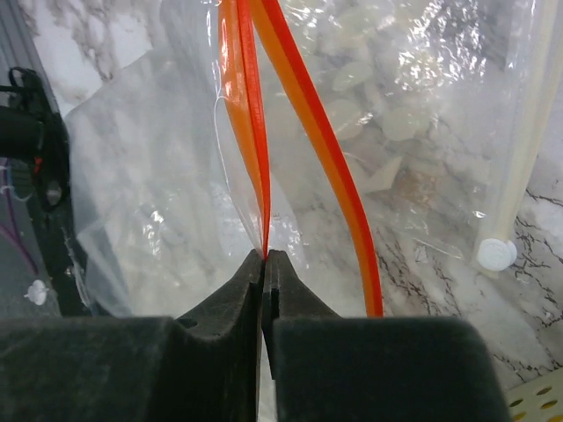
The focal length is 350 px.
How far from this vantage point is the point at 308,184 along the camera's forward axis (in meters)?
0.26

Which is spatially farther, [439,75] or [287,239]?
[287,239]

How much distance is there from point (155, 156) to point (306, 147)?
0.17 m

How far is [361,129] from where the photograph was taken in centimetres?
24.2

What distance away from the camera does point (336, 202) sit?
0.25 meters

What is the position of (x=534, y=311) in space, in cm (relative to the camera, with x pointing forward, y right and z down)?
(19.2, 14.1, 5.6)

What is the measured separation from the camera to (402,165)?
0.23 meters

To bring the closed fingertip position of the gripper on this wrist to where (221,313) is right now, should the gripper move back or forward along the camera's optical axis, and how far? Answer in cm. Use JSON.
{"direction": "back", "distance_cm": 6.9}

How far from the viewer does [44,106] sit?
0.45 meters

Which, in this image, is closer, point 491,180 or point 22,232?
point 491,180

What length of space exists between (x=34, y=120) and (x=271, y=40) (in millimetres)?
440

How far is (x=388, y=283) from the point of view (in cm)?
23.2

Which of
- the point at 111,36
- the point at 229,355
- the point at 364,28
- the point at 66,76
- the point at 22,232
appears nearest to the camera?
the point at 229,355

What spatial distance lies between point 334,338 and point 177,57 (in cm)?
35.8

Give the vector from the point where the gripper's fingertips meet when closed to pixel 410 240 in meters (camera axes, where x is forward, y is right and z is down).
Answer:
(0.077, 0.090, 0.000)

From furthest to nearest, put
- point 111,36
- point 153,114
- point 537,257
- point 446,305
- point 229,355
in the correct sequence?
point 111,36
point 153,114
point 446,305
point 537,257
point 229,355

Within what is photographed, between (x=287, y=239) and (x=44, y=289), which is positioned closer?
(x=287, y=239)

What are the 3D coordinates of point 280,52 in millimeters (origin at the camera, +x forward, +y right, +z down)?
(119, -1, -55)

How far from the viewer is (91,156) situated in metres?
0.40

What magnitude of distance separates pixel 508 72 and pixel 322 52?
124mm

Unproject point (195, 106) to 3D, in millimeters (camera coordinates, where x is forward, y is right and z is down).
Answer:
(320, -81, -98)

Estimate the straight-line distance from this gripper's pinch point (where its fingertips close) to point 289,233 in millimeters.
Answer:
121

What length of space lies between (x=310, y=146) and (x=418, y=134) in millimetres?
77

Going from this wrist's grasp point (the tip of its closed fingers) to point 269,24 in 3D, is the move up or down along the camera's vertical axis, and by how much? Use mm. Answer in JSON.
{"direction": "up", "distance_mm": 81}

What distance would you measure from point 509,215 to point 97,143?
40.6 cm

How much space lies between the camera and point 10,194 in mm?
492

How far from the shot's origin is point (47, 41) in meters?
0.45
